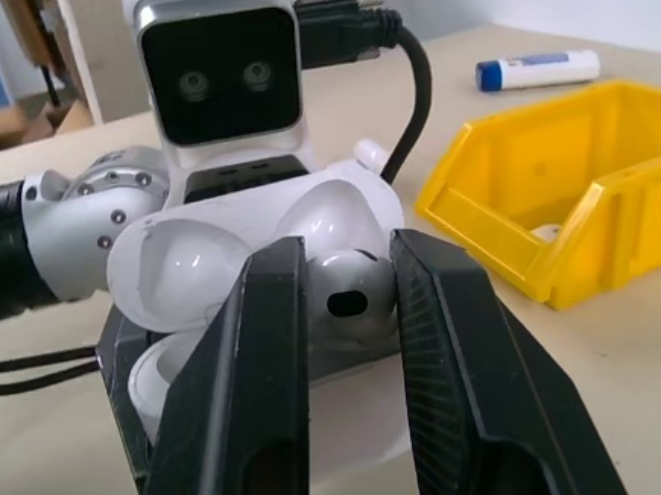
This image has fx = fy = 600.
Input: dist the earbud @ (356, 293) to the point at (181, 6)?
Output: 3.5 inches
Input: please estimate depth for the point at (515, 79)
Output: 26.1 inches
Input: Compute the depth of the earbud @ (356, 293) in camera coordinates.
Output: 3.7 inches
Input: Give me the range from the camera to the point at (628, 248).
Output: 12.4 inches
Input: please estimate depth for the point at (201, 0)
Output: 5.7 inches
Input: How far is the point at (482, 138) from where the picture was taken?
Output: 15.1 inches
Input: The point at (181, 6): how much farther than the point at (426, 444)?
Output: 2.8 inches
